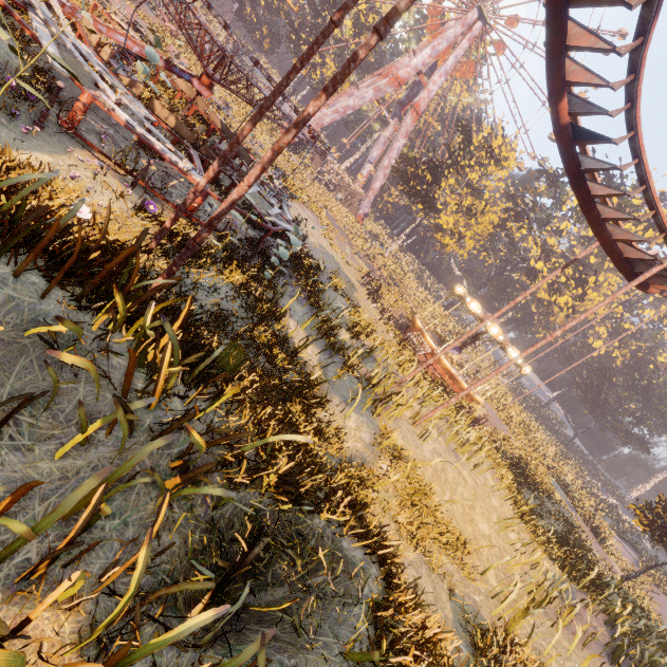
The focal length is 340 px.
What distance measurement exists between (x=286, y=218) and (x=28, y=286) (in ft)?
43.2

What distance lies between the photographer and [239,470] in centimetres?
391

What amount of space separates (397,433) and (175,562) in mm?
7798

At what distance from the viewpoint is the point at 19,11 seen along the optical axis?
9213mm

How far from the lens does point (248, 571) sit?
4269 mm

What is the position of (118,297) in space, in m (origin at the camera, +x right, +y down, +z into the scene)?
(-1.96, -0.33, 3.10)

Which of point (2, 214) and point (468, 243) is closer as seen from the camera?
point (2, 214)

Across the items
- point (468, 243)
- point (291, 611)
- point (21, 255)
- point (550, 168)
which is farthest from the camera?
point (550, 168)

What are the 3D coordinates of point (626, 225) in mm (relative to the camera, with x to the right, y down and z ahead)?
(37114, -13653, 42726)

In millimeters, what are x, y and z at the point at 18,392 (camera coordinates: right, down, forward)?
(-2870, 540, 3095)

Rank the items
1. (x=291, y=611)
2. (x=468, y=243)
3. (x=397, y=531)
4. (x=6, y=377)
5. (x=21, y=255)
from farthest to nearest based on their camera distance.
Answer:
(x=468, y=243)
(x=397, y=531)
(x=291, y=611)
(x=21, y=255)
(x=6, y=377)

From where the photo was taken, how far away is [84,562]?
2627 mm

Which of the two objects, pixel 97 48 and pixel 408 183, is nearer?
pixel 97 48

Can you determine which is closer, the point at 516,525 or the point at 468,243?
the point at 516,525

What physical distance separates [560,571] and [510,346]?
1150 centimetres

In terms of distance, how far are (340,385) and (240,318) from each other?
160 inches

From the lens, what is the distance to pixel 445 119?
220 ft

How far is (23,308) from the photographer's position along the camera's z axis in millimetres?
3225

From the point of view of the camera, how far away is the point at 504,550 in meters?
11.8

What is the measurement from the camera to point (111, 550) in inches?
111

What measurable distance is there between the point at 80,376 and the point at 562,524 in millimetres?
22374

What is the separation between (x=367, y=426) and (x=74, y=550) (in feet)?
26.3

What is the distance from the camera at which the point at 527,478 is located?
65.1 ft
